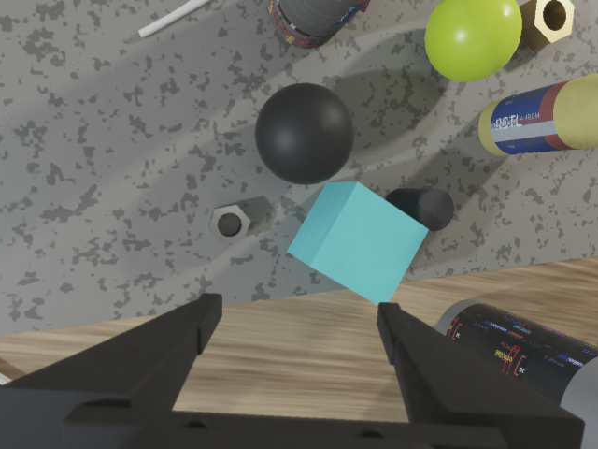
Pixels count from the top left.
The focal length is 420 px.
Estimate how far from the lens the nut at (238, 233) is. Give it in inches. 11.7
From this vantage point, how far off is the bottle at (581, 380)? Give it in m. 0.236
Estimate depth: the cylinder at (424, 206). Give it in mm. 289
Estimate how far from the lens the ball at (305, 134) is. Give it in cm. 24.9
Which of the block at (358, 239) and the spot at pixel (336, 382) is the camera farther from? spot at pixel (336, 382)
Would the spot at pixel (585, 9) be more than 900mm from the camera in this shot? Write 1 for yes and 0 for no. 0
